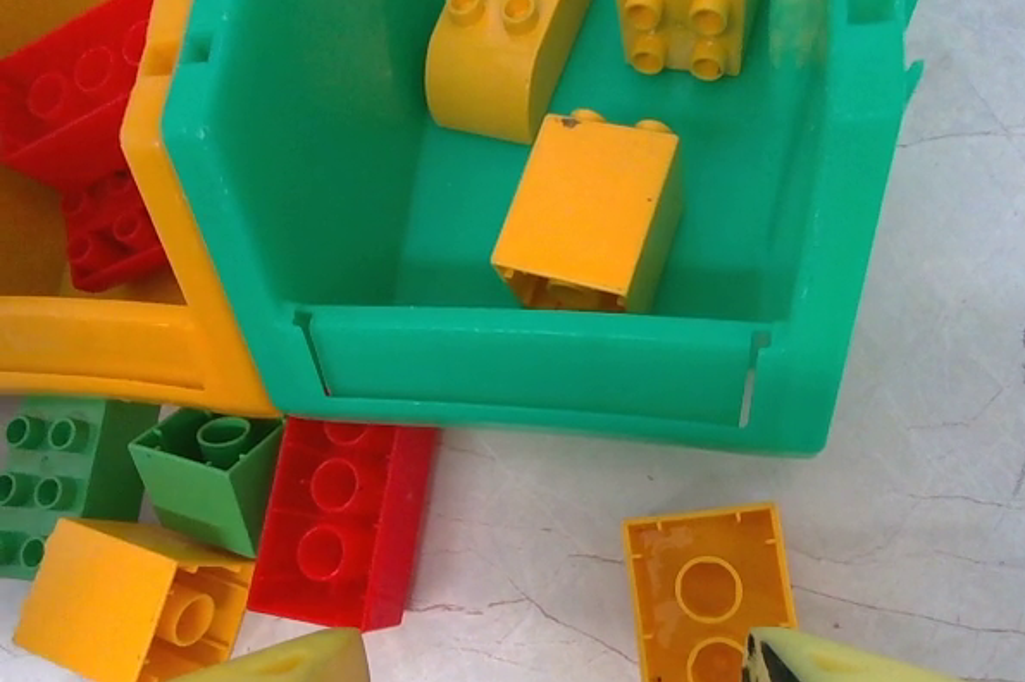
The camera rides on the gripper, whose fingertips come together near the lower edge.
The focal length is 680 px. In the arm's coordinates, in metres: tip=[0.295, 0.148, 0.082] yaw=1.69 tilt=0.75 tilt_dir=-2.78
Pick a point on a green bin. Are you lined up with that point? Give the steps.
Green bin: pixel (519, 362)
Spot straight below the gripper: (618, 634)
Gap right in the image ≈ -0.014 m
Gap up in the image ≈ 0.054 m
Image right, in the arm's axes = (cos(yaw), sin(yaw)) = (cos(1.69), sin(1.69)) = (-0.119, 0.993)
Image up, in the arm's axes = (-sin(yaw), cos(yaw)) = (-0.993, -0.119)
Move = gap right × image right + gap up × image up = -0.014 × (-0.119, 0.993) + 0.054 × (-0.993, -0.119) = (-0.052, -0.020) m
Target = tip + move = (0.295, 0.148) + (-0.052, -0.020) = (0.243, 0.128) m
Distance to move = √((-0.052)² + (-0.020)²) = 0.056 m
Lined up (within 0.02 m)? 0.056 ≥ 0.02, so no
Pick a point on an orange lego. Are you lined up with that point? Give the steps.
Orange lego: pixel (698, 622)
Spot straight below the gripper: (618, 634)
Gap right in the image ≈ 0.019 m
Gap up in the image ≈ 0.004 m
Image right, in the arm's axes = (cos(yaw), sin(yaw)) = (cos(1.69), sin(1.69)) = (-0.119, 0.993)
Image up, in the arm's axes = (-sin(yaw), cos(yaw)) = (-0.993, -0.119)
Move = gap right × image right + gap up × image up = 0.019 × (-0.119, 0.993) + 0.004 × (-0.993, -0.119) = (-0.006, 0.018) m
Target = tip + move = (0.295, 0.148) + (-0.006, 0.018) = (0.289, 0.166) m
Distance to move = √((-0.006)² + 0.018²) = 0.019 m
Lined up (within 0.02 m)? 0.019 < 0.02, so yes
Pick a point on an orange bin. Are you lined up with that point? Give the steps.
Orange bin: pixel (86, 338)
Spot straight below the gripper: (618, 634)
Gap right in the image ≈ -0.122 m
Gap up in the image ≈ 0.069 m
Image right, in the arm's axes = (cos(yaw), sin(yaw)) = (cos(1.69), sin(1.69)) = (-0.119, 0.993)
Image up, in the arm's axes = (-sin(yaw), cos(yaw)) = (-0.993, -0.119)
Move = gap right × image right + gap up × image up = -0.122 × (-0.119, 0.993) + 0.069 × (-0.993, -0.119) = (-0.054, -0.129) m
Target = tip + move = (0.295, 0.148) + (-0.054, -0.129) = (0.241, 0.019) m
Distance to move = √((-0.054)² + (-0.129)²) = 0.140 m
Lined up (within 0.02 m)? 0.140 ≥ 0.02, so no
